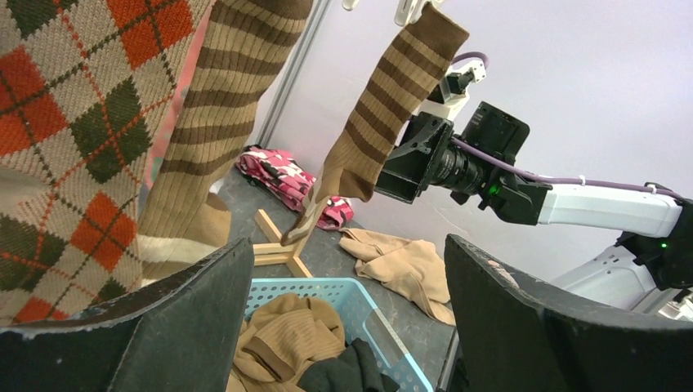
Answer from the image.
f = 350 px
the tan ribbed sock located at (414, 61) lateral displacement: right 5 cm
